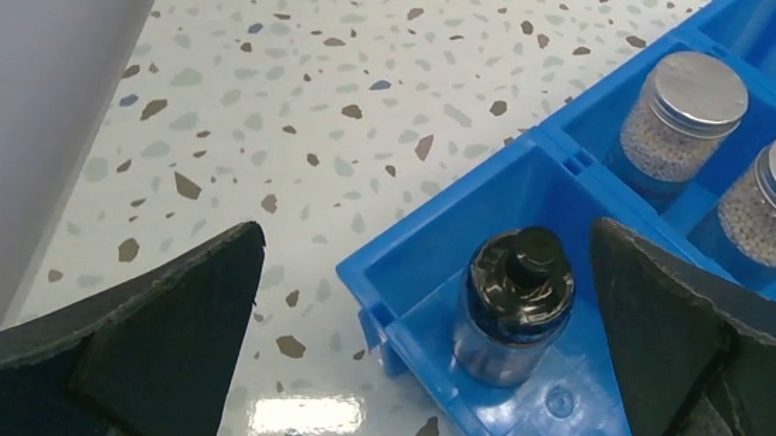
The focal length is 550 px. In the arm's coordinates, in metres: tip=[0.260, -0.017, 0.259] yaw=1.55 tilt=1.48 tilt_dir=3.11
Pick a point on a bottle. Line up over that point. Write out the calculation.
Bottle: pixel (516, 299)
Going straight down, the gripper lands at: (424, 365)
Error right in the image ≈ 0.045 m
Error up in the image ≈ 0.031 m
Image right, in the arm's axes = (cos(yaw), sin(yaw)) = (cos(1.55), sin(1.55)) = (0.021, 1.000)
Image up, in the arm's axes = (-sin(yaw), cos(yaw)) = (-1.000, 0.021)
Move = error right * image right + error up * image up = 0.045 * (0.021, 1.000) + 0.031 * (-1.000, 0.021) = (-0.030, 0.046) m
Goal = tip + move = (0.260, -0.017) + (-0.030, 0.046) = (0.230, 0.029) m
Length of the move = sqrt((-0.030)^2 + 0.046^2) = 0.055 m
Already lined up (within 0.02 m)? 0.055 >= 0.02, so no
